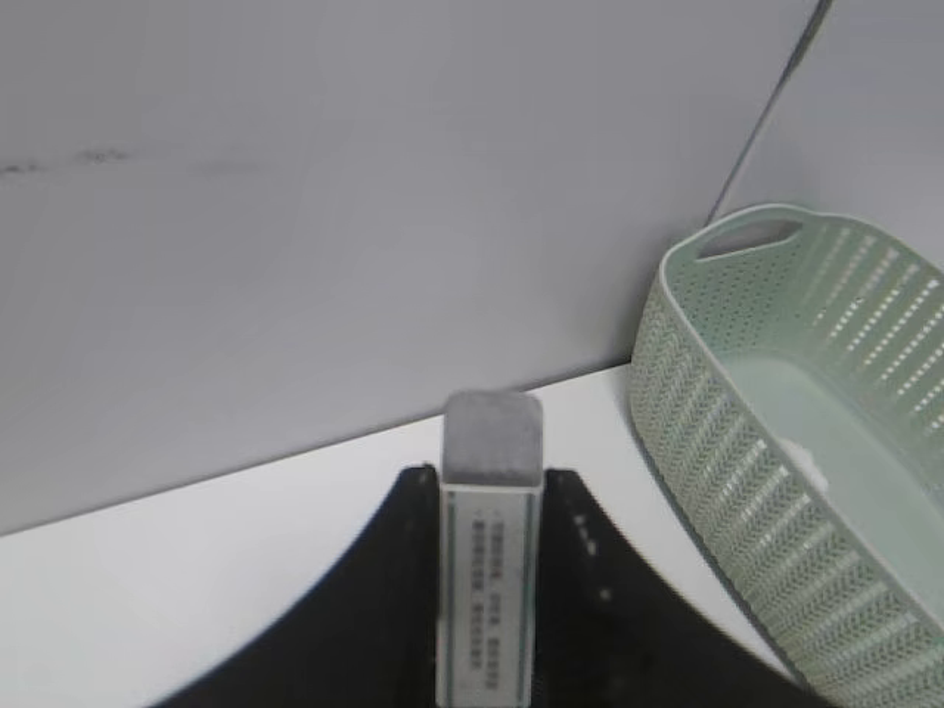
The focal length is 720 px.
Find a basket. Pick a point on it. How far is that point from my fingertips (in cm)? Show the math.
Where the fingertips would meet: pixel (486, 518), depth ≈ 12.0 cm
Basket: pixel (788, 368), depth ≈ 40.5 cm
Forward = object depth - fingertip depth = 40.5 - 12.0 = 28.5 cm
Right of the fingertips ≈ 17.3 cm
Down from the fingertips ≈ -0.9 cm
Total distance = √(forward² + right² + down²) = √(28.5² + 17.3² + (-0.9)²) = 33.4 cm
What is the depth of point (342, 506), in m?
0.308
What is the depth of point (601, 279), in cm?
32.8
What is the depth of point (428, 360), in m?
0.315
